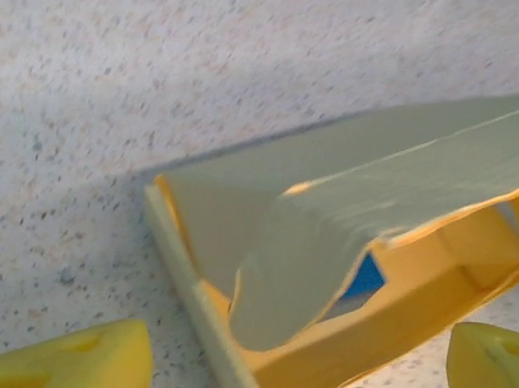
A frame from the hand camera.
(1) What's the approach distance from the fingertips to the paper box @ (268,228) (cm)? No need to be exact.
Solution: 3 cm
